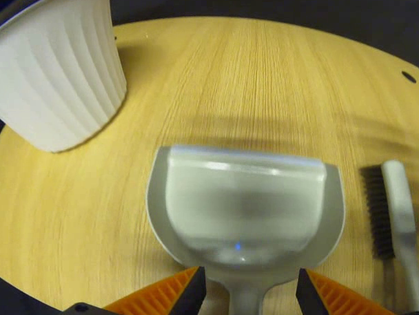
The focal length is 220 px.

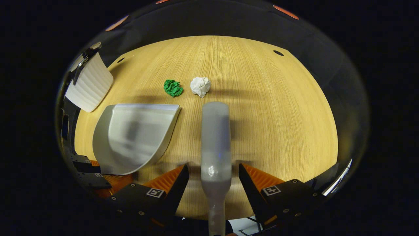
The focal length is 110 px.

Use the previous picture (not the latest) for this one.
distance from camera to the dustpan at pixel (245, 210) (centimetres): 18.4
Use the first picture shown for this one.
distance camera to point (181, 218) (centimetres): 18.3
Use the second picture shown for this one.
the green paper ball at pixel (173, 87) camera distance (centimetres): 19.2
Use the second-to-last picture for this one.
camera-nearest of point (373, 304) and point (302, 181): point (373, 304)
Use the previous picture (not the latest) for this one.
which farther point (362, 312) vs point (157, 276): point (157, 276)
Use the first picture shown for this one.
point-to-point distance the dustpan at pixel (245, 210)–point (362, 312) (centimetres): 13.4
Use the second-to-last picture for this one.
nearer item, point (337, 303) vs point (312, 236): point (337, 303)
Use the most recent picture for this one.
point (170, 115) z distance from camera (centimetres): 18.5
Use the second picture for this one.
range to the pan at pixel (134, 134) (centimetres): 17.0
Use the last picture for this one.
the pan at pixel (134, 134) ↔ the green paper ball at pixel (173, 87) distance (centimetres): 13.4
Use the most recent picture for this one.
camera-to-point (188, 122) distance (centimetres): 17.8
